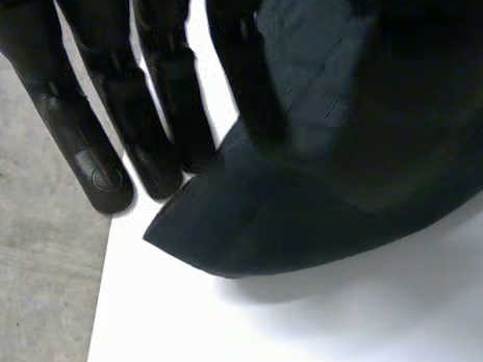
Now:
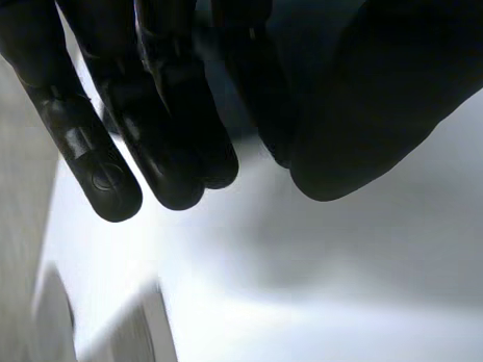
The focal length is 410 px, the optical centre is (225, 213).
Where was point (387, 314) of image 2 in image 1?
out of view
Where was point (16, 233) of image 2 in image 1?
[58, 356]
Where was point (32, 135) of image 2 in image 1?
[77, 252]
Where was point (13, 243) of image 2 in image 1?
out of view
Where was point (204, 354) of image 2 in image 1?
out of view
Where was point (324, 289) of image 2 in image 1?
out of view
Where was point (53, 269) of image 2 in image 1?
out of view
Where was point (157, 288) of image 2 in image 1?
out of view
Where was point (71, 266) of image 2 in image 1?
out of view
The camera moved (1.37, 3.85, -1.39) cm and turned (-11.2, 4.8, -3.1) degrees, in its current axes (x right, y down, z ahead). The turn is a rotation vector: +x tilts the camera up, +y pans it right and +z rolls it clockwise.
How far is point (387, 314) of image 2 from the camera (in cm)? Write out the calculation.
In image 1: out of view, so can't triangulate
Estimated depth ~ 12.9 cm
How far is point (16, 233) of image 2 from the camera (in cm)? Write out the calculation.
In image 1: (58, 356)
Lens distortion: small
Without the rotation = (58, 356) rotated by (11.2, -4.8, 3.1) degrees = (20, 265)
Disparity in y = 265 - 233 = 32 px
Pixels from centre = 265 - 213 = 52 px
Depth = (focal length * move down - pixels from centre * move ahead) / disparity = (410 * 3.85 - 52 * (-1.39)) / 32 = (1578.5 - (-72.28)) / 32 = 1650.78 / 32 = 51.6 cm
